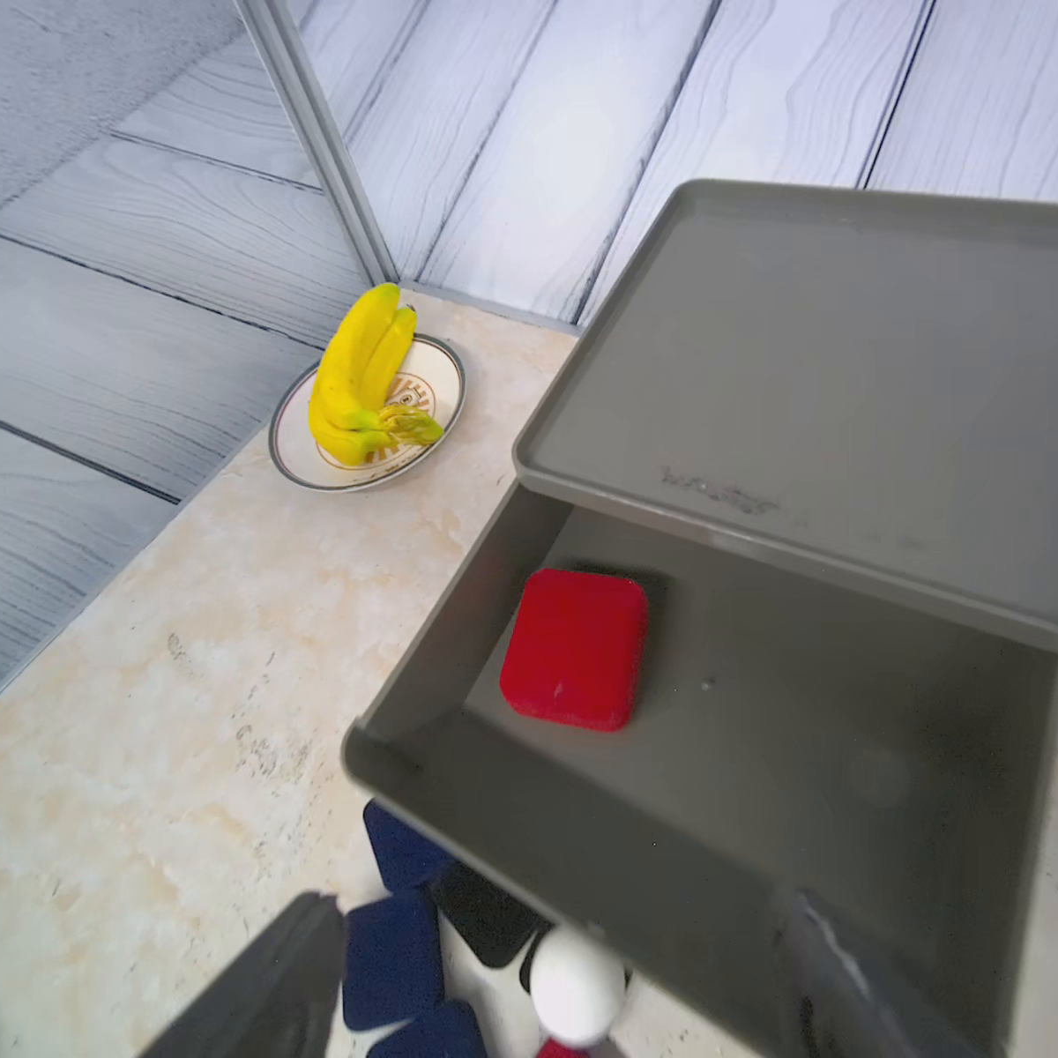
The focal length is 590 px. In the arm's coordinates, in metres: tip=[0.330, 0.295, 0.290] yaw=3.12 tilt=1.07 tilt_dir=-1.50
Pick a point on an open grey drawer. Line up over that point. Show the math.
Open grey drawer: pixel (637, 852)
Where the gripper would land: (650, 963)
Offset right in the picture ≈ 0.005 m (as if seen from straight overhead; perspective puts the point's pixel left of the landing spot)
Offset up in the picture ≈ 0.027 m
Picture right, in the arm's axes = (cos(yaw), sin(yaw)) = (cos(3.12), sin(3.12)) = (-1.000, 0.022)
Picture up, in the arm's axes = (-sin(yaw), cos(yaw)) = (-0.022, -1.000)
Move = offset right × picture right + offset up × picture up = 0.005 × (-1.000, 0.022) + 0.027 × (-0.022, -1.000) = (-0.006, -0.027) m
New position = tip + move = (0.330, 0.295) + (-0.006, -0.027) = (0.324, 0.268) m
Length of the move = √((-0.006)² + (-0.027)²) = 0.028 m
Lined up already (within 0.02 m)? 0.028 ≥ 0.02, so no
